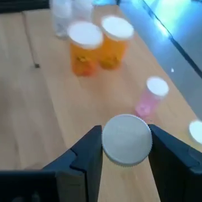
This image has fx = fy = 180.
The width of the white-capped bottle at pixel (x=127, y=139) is 25 millimeters.
